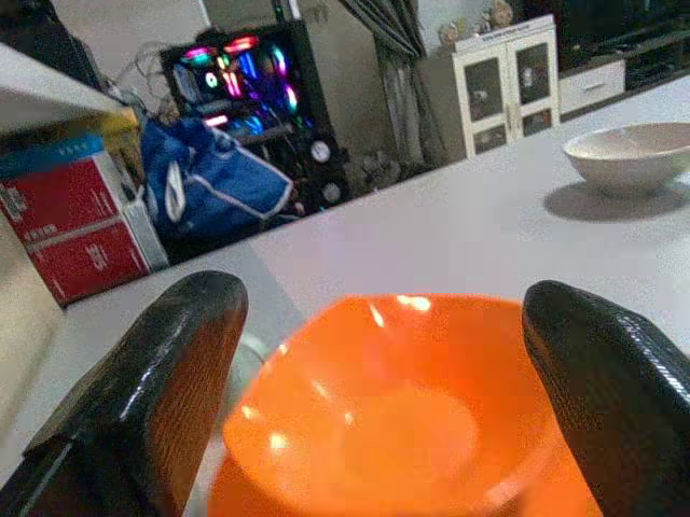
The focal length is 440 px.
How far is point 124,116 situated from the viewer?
82.3 centimetres

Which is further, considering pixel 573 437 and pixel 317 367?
pixel 317 367

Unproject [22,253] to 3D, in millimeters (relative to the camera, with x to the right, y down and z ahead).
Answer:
(-499, -6, 662)

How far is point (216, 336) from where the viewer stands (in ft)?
0.27

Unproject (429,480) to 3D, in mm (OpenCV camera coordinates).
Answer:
(44, 124, 242)

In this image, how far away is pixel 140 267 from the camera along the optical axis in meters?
0.75

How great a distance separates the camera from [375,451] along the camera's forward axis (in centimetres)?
27.2

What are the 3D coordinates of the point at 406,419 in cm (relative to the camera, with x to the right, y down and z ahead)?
(3.7, 10.7, 29.0)

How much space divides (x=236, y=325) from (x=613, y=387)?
2.82 inches

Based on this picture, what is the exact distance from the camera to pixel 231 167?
2.809ft

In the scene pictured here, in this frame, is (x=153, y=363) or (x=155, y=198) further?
(x=155, y=198)

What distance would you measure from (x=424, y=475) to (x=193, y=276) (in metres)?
0.21

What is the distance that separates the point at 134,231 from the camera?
73.8 centimetres

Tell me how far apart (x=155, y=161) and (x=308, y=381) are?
2.135ft

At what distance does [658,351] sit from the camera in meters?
0.07

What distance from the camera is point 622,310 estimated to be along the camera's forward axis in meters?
0.08

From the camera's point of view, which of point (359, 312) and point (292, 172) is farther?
point (292, 172)

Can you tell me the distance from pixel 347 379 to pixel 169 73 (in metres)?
1.08

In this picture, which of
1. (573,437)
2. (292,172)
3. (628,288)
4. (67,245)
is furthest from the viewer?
(292,172)

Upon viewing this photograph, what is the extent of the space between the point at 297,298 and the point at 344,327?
19.1 cm

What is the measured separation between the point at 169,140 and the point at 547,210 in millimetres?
651

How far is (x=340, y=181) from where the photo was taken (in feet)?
3.67

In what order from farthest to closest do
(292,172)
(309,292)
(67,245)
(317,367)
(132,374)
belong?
(292,172) → (67,245) → (309,292) → (317,367) → (132,374)
